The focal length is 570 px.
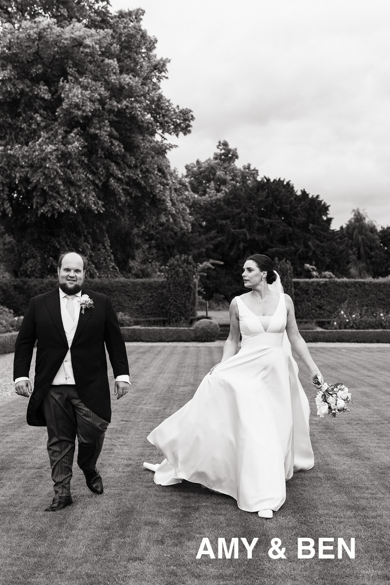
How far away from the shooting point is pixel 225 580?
3031 millimetres

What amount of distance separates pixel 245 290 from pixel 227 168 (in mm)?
15419

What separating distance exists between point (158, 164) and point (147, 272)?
32.6ft

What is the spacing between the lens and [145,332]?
2062 centimetres

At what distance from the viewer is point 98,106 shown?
870 inches

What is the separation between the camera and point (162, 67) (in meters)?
26.7

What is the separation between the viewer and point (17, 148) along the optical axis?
70.5 ft

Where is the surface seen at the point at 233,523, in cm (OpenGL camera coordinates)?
(26, -156, -385)

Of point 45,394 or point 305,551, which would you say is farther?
point 45,394

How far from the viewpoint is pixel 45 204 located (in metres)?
22.5

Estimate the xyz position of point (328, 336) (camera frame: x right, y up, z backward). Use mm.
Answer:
(4847, -1592, -20656)

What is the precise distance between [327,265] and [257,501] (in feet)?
124

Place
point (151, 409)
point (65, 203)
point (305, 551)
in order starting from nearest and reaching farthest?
point (305, 551) < point (151, 409) < point (65, 203)

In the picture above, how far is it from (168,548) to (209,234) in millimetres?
37032

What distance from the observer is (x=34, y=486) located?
15.9 feet

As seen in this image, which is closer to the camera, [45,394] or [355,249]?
[45,394]

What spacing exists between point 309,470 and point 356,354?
39.3ft

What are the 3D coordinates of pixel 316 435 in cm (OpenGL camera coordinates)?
(146, -172, -688)

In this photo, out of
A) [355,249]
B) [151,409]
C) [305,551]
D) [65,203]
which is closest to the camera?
[305,551]

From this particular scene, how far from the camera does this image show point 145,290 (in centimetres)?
2541

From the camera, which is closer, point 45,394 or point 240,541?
point 240,541

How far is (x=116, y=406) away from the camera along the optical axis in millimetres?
8672

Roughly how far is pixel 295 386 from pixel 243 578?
2.09 m
